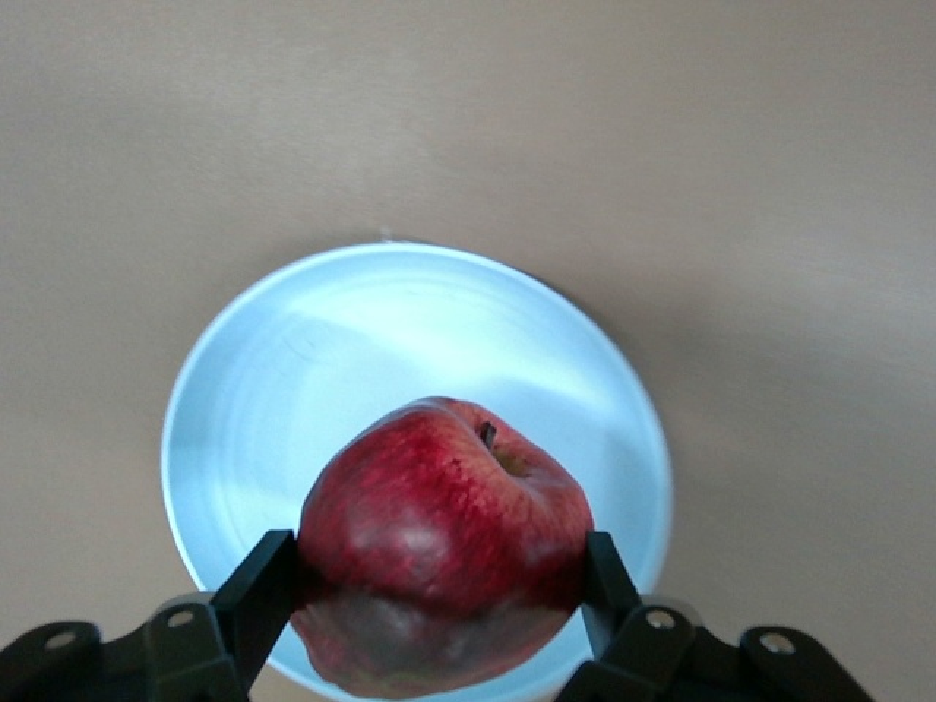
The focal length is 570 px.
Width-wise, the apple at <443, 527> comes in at 0.08 m.
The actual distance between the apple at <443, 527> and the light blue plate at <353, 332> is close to 0.11 m.
